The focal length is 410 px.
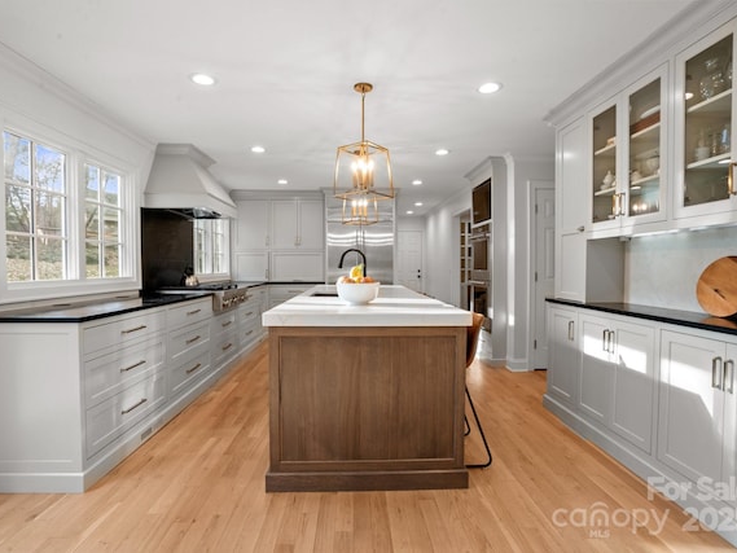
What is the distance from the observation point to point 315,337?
6.70ft

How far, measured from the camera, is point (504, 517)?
1.88 meters

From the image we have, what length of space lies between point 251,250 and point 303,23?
4833mm

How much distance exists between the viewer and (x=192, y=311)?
3.51m

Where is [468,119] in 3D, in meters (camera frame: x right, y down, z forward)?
(0.83, -1.30, 3.40)

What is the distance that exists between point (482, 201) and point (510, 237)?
765 mm

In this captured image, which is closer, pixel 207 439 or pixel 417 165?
pixel 207 439

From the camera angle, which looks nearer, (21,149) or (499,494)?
(499,494)

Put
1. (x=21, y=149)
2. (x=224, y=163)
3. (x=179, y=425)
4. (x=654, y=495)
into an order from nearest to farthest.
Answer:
(x=654, y=495) < (x=21, y=149) < (x=179, y=425) < (x=224, y=163)

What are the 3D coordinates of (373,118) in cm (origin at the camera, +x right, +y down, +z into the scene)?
(4, -130, 336)

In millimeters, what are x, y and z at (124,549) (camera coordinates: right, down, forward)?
(-990, 1110, 1657)

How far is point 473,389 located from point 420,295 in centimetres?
127

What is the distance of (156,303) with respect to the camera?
287 cm

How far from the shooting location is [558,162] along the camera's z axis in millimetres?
3329

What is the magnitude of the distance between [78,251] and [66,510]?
5.95ft

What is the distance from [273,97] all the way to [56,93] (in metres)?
1.40

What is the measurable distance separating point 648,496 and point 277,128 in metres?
3.62

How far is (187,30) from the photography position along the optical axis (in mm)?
2116

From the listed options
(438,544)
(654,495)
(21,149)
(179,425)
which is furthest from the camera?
(179,425)

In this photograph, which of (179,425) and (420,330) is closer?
(420,330)

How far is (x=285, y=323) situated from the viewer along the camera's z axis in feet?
6.51

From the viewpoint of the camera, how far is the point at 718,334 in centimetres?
178

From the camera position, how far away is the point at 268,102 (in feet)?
9.97
